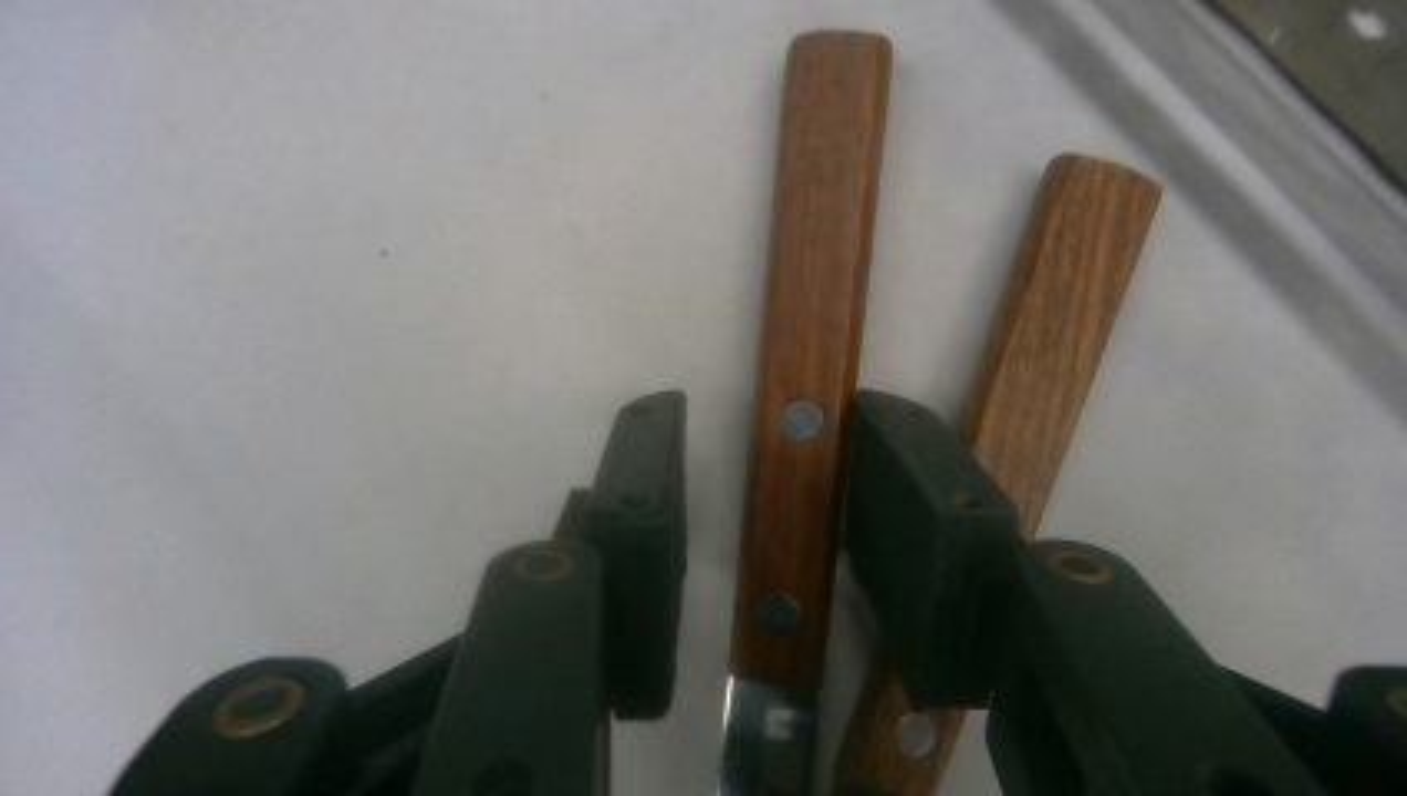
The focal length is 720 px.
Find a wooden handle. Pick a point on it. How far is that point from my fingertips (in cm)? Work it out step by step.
Where the fingertips would meet: at (759, 440), depth ≈ 11.2 cm
Wooden handle: at (837, 61), depth ≈ 11.1 cm
Ahead = object depth - fingertip depth = 11.1 - 11.2 = -0.1 cm
Right of the fingertips ≈ 1.2 cm
Down from the fingertips ≈ -5.8 cm
Distance = √(ahead² + right² + down²) = √((-0.1)² + 1.2² + (-5.8)²) = 5.9 cm
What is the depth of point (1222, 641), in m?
0.11
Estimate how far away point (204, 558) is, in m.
0.12
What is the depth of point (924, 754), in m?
0.10
